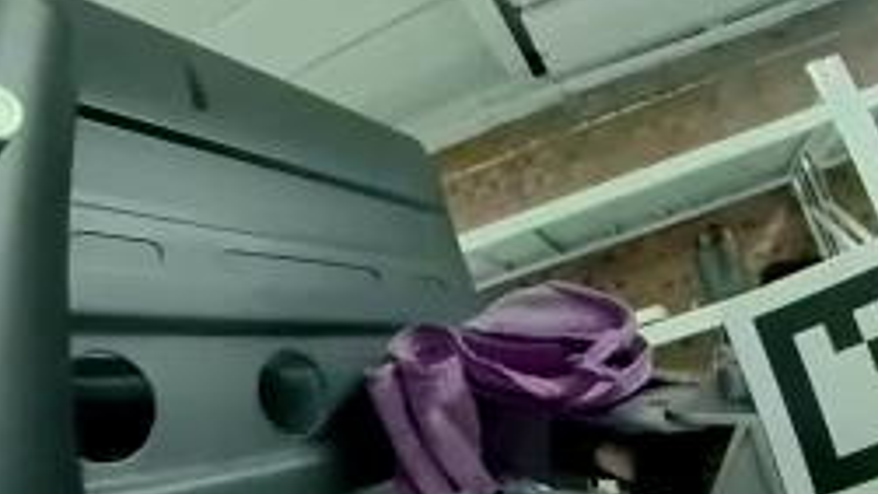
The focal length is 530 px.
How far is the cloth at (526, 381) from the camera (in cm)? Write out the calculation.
Actual span ~ 9.3 cm
Opposite edges: (387, 430), (642, 342)
Span in pixels = sqrt((642 - 387)**2 + (430 - 342)**2) = 270 px
Distance from the camera = focal length * actual span / span in pixels = 530 * 9.3 / 270 = 18.3 cm
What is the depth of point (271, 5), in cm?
176.8
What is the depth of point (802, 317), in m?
0.126
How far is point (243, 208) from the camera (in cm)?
30.7
